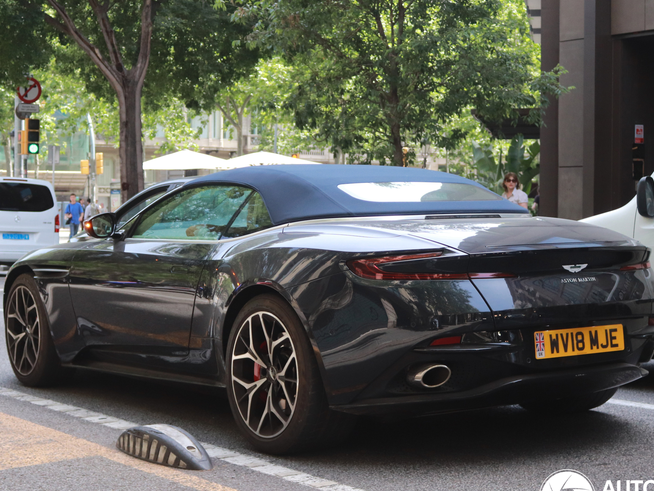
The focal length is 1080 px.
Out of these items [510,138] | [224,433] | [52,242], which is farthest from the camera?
[510,138]

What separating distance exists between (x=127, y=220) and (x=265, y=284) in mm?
1841

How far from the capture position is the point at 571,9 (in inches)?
785

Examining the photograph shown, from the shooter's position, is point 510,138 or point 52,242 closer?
point 52,242

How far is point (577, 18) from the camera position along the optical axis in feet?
65.2

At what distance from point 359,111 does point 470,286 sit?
13.3 meters

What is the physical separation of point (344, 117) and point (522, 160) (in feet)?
30.5

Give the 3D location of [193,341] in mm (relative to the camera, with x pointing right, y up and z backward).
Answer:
(-658, -472, -5298)

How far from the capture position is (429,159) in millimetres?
73832

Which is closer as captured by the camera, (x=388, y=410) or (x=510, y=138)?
(x=388, y=410)

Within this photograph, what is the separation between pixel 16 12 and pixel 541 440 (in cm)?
1661

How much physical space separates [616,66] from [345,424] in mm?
16445

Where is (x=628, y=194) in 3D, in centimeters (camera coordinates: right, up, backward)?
(565, 96, -2026)

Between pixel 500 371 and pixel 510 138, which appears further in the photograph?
pixel 510 138

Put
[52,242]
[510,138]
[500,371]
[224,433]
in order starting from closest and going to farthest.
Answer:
[500,371]
[224,433]
[52,242]
[510,138]

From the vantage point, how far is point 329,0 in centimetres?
1703

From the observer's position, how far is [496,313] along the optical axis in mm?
4394

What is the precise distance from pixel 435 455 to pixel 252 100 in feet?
130

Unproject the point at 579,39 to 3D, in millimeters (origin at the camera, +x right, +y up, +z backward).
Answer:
(4645, 3788, -19894)

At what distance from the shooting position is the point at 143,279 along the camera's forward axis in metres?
5.69

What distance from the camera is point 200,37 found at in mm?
22219

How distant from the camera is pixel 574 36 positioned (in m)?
20.0

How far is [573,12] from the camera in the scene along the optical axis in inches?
784
